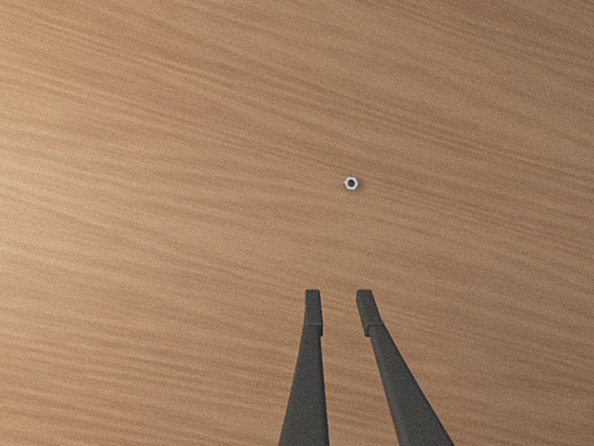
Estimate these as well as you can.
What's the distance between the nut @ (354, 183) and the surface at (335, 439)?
196 millimetres
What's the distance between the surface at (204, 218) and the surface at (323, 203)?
92 millimetres
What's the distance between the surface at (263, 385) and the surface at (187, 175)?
166 millimetres
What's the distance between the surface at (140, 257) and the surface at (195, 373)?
92 millimetres
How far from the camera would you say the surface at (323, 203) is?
235 millimetres
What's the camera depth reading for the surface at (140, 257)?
214 millimetres
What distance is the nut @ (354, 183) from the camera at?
237 millimetres
